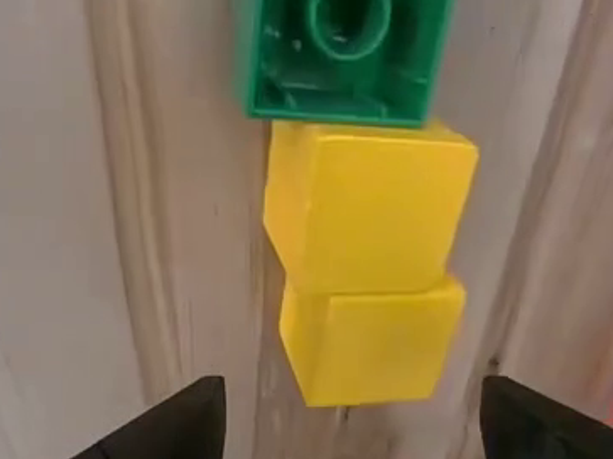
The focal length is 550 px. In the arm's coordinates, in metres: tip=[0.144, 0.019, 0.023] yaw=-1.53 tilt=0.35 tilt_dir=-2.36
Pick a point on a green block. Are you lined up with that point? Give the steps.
Green block: at (348, 56)
Where the gripper would land: (347, 377)
Offset right in the image ≈ 0.000 m
Offset up in the image ≈ 0.062 m
Image right, in the arm's axes = (cos(yaw), sin(yaw)) = (cos(-1.53), sin(-1.53)) = (0.041, -0.999)
Image up, in the arm's axes = (-sin(yaw), cos(yaw)) = (0.999, 0.041)
Move = offset right × image right + offset up × image up = 0.000 × (0.041, -0.999) + 0.062 × (0.999, 0.041) = (0.062, 0.003) m
New position = tip + move = (0.144, 0.019) + (0.062, 0.003) = (0.206, 0.022) m
Distance to move = √(0.062² + 0.003²) = 0.062 m
Lined up (within 0.02 m)? 0.062 ≥ 0.02, so no
